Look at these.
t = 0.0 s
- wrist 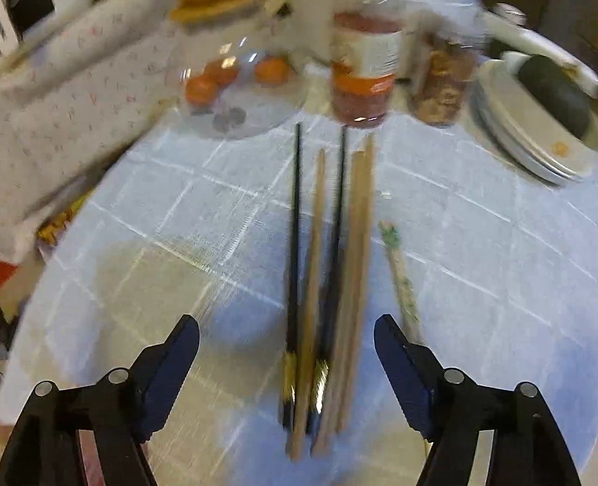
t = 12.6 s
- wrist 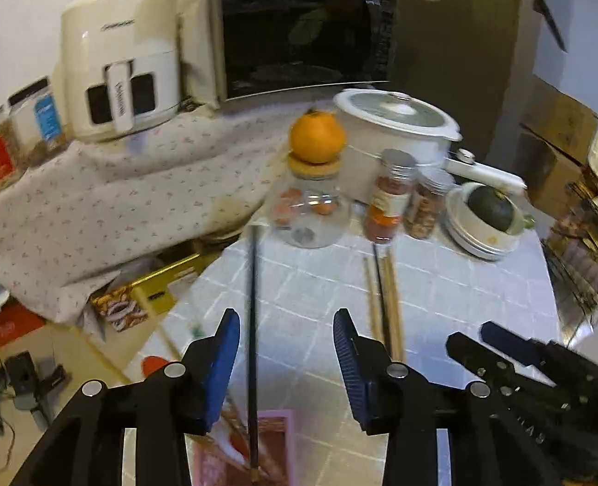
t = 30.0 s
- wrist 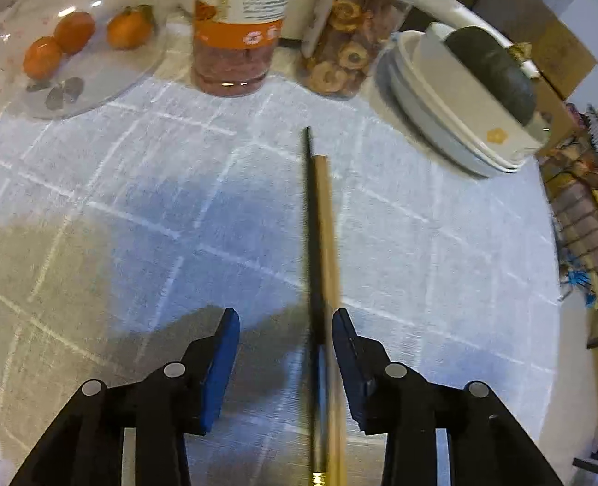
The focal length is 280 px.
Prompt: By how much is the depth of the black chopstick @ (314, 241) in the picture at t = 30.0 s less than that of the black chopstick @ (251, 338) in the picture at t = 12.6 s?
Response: 18.3 cm

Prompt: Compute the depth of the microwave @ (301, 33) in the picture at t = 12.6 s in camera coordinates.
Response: 43.6 cm

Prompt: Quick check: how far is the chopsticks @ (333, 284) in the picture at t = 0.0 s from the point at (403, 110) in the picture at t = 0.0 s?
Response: 20.0 cm

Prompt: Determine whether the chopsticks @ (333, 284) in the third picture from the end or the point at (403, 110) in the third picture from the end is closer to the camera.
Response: the chopsticks @ (333, 284) in the third picture from the end

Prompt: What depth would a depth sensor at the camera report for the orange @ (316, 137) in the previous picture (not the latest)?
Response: 35.8 cm

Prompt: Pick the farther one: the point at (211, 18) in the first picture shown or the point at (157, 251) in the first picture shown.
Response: the point at (157, 251) in the first picture shown

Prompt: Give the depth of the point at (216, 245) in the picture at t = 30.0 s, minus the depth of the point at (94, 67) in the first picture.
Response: -15.8 cm

